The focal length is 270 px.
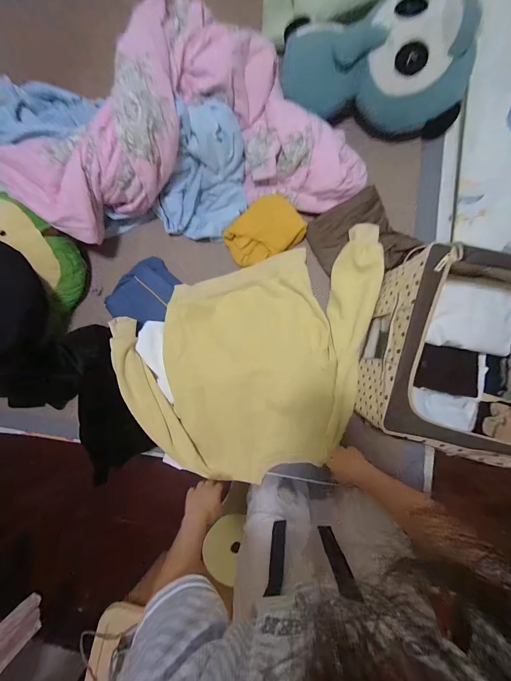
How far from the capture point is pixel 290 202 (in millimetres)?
814

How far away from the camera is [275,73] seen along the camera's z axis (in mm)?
792

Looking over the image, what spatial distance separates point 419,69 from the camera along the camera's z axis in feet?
2.307

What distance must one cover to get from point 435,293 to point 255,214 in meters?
0.541

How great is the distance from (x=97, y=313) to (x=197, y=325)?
0.368 metres

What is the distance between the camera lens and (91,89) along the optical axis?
3.682ft

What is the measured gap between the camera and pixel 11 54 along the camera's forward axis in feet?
3.569

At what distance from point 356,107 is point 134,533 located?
1.395 metres

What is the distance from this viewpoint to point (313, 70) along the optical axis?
2.536ft

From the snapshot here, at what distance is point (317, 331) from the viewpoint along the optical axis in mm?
785

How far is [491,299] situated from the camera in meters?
0.669

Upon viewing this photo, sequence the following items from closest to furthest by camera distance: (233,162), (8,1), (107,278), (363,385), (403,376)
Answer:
(403,376) → (363,385) → (233,162) → (107,278) → (8,1)

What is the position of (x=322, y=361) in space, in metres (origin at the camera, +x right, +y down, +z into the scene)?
(0.193, 0.061, 0.789)

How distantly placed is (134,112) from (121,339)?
1.834ft

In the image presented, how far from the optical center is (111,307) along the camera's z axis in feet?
2.864

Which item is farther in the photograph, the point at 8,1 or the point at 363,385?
the point at 8,1

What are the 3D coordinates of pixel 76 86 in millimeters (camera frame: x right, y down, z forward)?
(-735, -1043, 1129)

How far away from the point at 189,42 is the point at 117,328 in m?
0.757

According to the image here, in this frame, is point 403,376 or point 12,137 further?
point 12,137

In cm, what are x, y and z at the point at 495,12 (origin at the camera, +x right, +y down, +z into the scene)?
(88.3, -120.6, 100.9)

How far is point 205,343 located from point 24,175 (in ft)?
2.279

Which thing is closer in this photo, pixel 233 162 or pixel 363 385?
pixel 363 385

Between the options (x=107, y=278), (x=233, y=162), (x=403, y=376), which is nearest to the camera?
(x=403, y=376)
